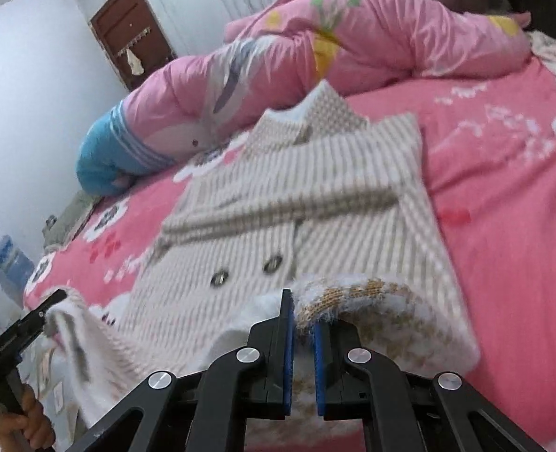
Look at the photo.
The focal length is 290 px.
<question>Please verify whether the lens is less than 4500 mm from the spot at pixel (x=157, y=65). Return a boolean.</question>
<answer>true</answer>
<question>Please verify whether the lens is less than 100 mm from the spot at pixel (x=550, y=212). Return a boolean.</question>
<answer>false</answer>
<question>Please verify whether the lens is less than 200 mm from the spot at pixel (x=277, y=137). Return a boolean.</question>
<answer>false</answer>
